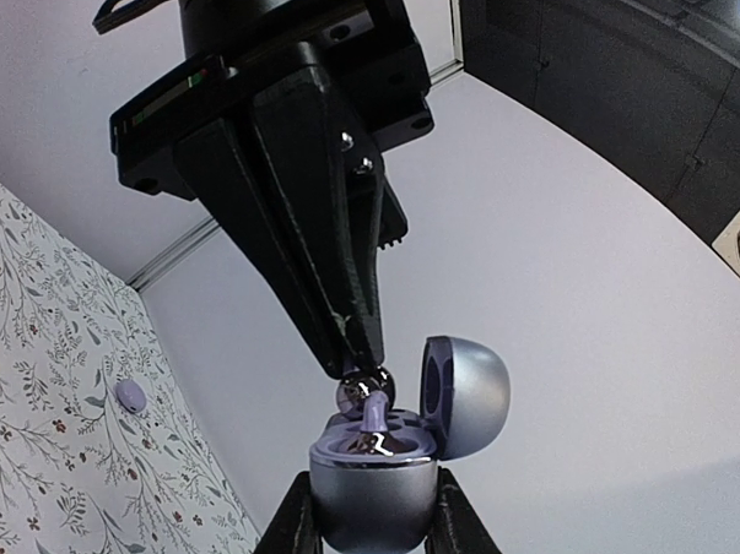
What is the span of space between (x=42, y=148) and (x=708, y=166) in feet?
10.973

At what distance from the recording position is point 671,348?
575 millimetres

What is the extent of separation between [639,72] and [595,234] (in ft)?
7.970

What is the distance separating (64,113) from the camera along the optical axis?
0.502 meters

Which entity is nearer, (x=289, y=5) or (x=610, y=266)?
(x=289, y=5)

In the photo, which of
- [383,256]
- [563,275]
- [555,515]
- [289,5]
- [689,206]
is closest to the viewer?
[289,5]

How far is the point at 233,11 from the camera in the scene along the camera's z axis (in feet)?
0.359

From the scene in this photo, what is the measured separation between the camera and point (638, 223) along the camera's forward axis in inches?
27.10

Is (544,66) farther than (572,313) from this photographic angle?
Yes

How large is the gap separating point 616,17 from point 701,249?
2.361 m

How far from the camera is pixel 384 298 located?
0.719m

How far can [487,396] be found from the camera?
0.082m

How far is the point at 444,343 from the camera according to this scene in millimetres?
87

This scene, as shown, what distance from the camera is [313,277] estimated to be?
0.106 meters

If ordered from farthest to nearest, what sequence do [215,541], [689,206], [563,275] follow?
1. [689,206]
2. [563,275]
3. [215,541]

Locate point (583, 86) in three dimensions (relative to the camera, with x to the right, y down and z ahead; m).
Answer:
(1.665, -1.481, 2.739)

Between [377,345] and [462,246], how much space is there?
0.650m

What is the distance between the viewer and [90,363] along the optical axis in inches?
17.80

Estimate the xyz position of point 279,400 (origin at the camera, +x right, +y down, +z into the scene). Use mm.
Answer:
(-151, 205, 665)

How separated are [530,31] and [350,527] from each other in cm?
361.4

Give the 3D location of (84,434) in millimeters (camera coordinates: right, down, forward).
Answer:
(-303, 168, 351)

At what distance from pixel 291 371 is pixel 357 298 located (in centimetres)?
61.2
